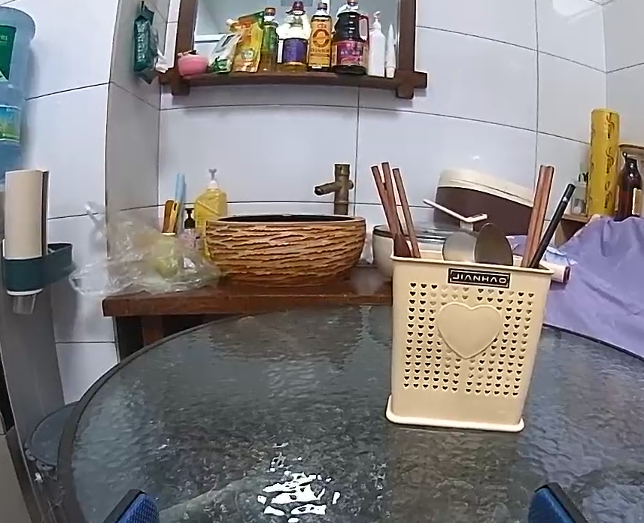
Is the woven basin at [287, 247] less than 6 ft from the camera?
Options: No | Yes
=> Yes
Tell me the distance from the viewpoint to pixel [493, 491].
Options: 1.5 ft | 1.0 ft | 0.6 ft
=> 1.0 ft
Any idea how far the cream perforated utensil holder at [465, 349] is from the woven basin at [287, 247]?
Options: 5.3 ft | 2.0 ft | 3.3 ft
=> 2.0 ft
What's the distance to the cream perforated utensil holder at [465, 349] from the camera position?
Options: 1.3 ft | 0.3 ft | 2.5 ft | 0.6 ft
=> 1.3 ft
